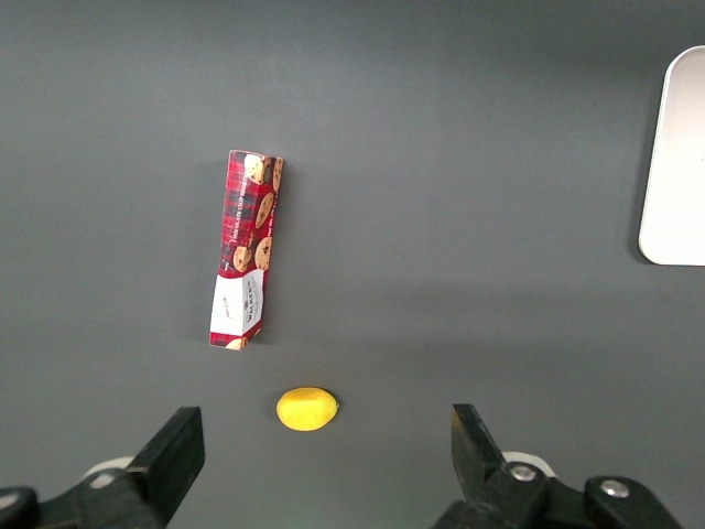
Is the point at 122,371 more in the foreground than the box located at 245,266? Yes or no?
No.
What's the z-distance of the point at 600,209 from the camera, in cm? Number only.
55.0
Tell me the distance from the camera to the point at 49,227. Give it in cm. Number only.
54.5
